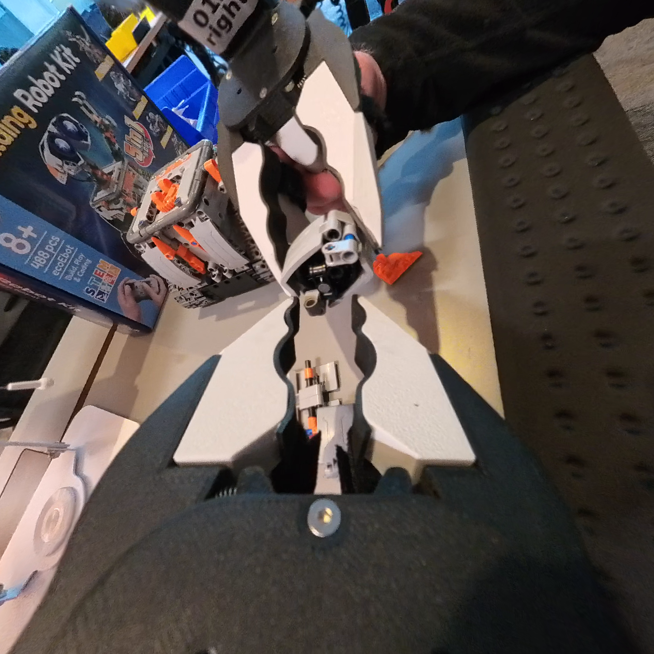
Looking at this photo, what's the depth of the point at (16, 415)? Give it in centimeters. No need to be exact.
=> 104 cm.
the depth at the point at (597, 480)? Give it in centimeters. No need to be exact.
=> 13 cm.
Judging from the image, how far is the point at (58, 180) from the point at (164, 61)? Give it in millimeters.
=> 2921 mm.
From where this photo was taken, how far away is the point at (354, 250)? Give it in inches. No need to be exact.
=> 5 in.
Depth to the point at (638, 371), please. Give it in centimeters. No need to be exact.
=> 14 cm.
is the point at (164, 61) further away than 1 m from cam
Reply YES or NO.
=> YES.
